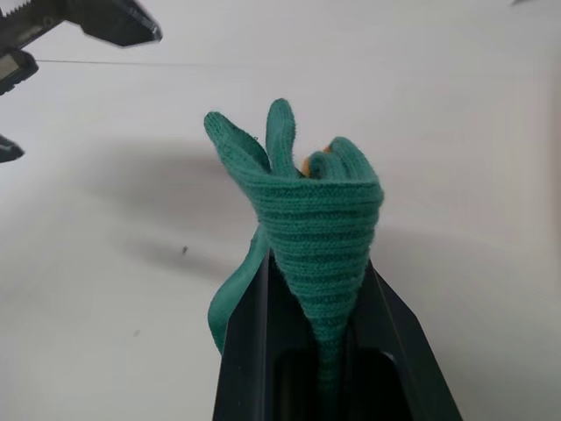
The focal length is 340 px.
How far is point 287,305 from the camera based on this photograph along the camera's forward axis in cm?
6.3

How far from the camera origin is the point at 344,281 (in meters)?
0.061

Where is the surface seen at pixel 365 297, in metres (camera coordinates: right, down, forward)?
(0.016, 0.017, 0.066)

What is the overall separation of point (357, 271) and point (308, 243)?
11 mm

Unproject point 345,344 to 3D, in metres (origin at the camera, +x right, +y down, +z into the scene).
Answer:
(0.012, 0.024, 0.061)

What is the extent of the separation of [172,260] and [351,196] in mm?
207

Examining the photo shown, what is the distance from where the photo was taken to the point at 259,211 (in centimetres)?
6.2

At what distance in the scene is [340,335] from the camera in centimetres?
6.1

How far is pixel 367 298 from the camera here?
0.066 meters

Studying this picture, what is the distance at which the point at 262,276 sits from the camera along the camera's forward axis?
0.232 ft

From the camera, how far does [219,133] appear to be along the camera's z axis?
3.05 inches

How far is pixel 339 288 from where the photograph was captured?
6.1 centimetres

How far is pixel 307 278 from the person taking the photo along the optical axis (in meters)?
0.061

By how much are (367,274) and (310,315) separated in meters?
0.018

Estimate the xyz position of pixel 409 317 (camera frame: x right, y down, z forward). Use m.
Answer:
(0.025, 0.021, 0.065)
